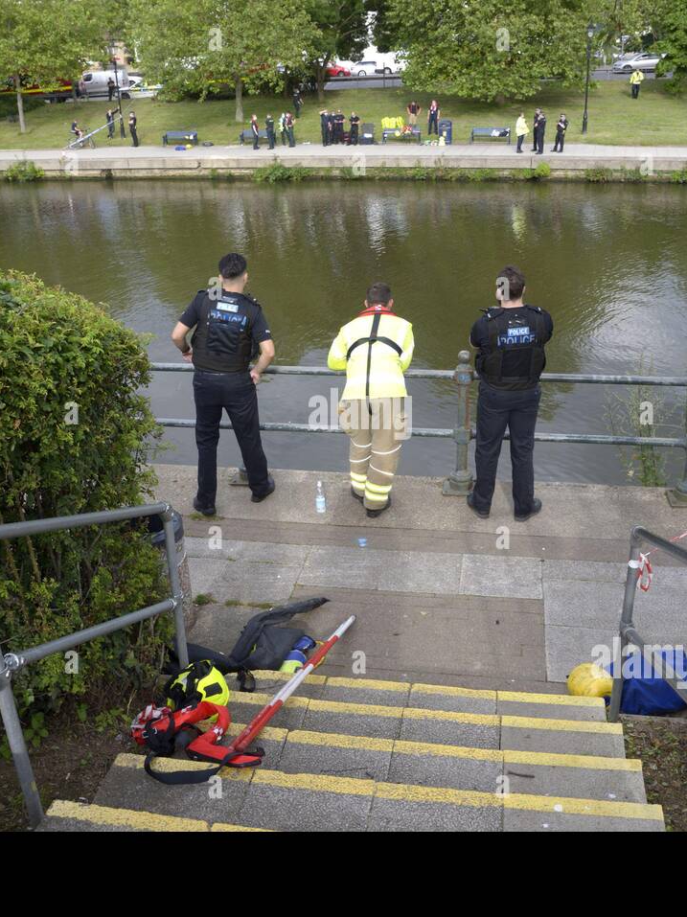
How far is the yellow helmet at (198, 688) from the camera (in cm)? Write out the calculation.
Edge pixels: (165, 690), (230, 690)
Actual size ≈ 30.6 cm
Size in the image = 230 - 165 = 65 px
Focal length ≈ 880 px
Distance from the camera = focal length · actual size / size in the image = 880 · 30.6 / 65 = 414.3 cm
